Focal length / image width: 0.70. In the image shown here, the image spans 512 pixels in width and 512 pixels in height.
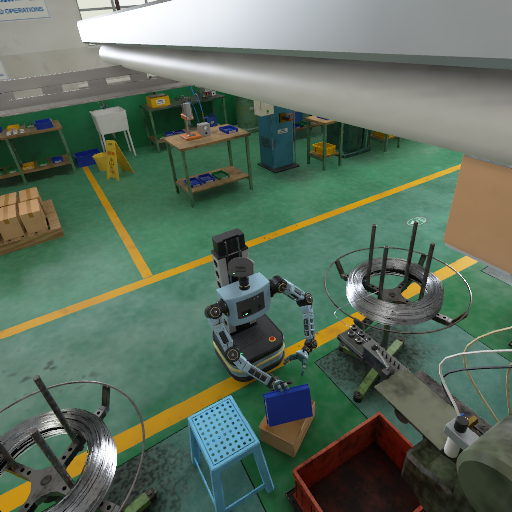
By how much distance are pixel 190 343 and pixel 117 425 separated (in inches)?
30.30

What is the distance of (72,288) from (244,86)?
152.29 inches

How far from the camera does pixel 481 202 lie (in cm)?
105.7

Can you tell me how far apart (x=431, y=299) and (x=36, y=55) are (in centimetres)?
725.1

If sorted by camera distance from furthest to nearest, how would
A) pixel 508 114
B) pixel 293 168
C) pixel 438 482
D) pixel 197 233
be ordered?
pixel 293 168
pixel 197 233
pixel 438 482
pixel 508 114

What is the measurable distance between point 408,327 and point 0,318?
11.652 ft

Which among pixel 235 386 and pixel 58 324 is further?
pixel 58 324

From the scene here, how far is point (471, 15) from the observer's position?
101 mm

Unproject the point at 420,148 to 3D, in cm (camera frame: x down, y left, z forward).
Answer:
(-183.9, -281.4, 626.7)

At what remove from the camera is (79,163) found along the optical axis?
683.4 cm

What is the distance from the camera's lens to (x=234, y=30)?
210 mm

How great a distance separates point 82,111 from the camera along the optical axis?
22.603ft

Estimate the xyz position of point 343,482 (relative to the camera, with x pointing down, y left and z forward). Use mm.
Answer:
(1203, -465, 1946)

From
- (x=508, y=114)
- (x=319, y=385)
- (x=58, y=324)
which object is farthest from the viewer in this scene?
(x=58, y=324)

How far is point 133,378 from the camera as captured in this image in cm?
265.1

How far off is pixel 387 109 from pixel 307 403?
207.2 centimetres

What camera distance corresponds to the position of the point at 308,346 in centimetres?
243.0

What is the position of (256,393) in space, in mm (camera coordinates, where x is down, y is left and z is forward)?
(925, -3, 2463)

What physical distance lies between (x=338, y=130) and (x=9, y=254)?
5126 millimetres

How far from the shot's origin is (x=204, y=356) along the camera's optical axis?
2771mm

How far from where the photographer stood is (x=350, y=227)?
13.827ft

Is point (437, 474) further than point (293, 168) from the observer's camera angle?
No

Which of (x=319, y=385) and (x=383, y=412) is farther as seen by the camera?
(x=319, y=385)
